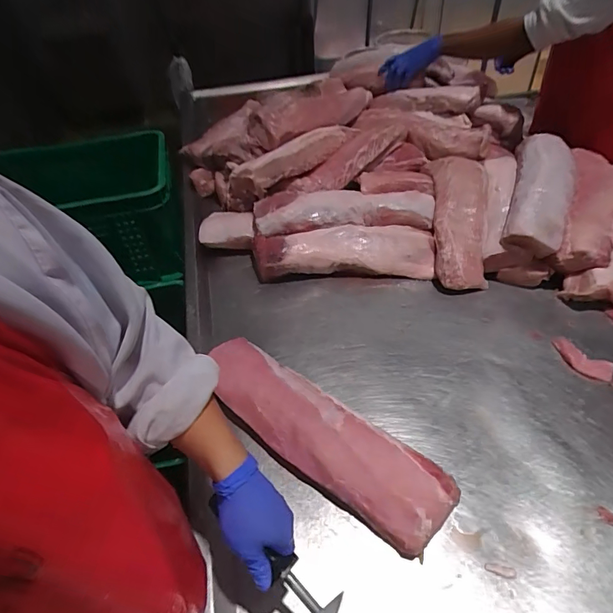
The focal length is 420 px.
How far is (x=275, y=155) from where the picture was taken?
3.425 ft

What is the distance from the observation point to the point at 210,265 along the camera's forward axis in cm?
102.8

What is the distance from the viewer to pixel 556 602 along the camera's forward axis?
513 mm

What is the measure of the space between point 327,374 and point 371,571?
1.051 ft

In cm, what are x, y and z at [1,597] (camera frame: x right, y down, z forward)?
(-14.4, 13.8, 19.9)

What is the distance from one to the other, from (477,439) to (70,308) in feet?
2.012

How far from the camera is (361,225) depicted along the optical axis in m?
1.004

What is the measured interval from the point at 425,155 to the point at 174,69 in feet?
6.508

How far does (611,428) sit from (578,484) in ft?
0.431

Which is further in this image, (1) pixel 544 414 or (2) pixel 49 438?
(1) pixel 544 414

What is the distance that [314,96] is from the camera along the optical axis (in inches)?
51.53

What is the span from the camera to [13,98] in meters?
1.615

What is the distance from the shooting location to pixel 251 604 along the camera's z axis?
52.0 cm

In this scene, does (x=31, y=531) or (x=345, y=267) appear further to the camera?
(x=345, y=267)

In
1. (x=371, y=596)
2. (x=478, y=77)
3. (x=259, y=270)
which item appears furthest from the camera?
(x=478, y=77)

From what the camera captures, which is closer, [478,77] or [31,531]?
[31,531]

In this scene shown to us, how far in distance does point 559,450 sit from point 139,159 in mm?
1096

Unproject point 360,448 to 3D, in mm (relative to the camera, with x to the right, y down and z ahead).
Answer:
(78, 204, 605)

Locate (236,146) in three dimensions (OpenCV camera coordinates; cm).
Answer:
(-19.1, -43.9, 115.5)

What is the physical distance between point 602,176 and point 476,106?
0.408m

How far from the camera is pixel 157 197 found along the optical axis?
956 millimetres

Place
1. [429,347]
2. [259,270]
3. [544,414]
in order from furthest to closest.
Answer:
[259,270] > [429,347] > [544,414]

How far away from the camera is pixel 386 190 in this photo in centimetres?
106.1
